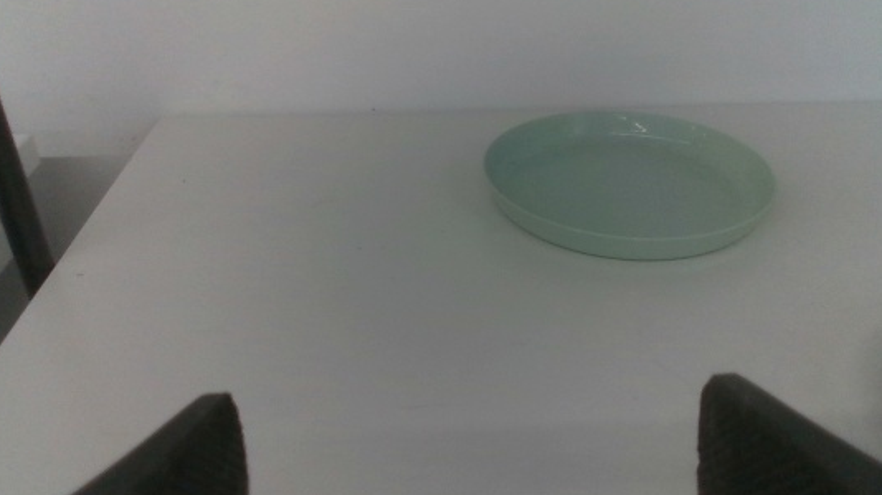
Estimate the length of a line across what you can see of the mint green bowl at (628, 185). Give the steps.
Physical size ~ 18.1 cm
Edge pixels: (488, 177), (773, 193)
Size in pixels = sqrt((773 - 488)**2 + (193 - 177)**2) = 285 px
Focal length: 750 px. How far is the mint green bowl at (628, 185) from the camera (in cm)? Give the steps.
Depth = focal length * physical size / size in pixels = 750 * 18.1 / 285 = 47.6 cm
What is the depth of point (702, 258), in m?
0.437
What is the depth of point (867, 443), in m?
0.312
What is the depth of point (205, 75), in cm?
60.7
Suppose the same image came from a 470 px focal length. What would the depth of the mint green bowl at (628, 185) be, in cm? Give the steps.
Depth = focal length * physical size / size in pixels = 470 * 18.1 / 285 = 29.8 cm
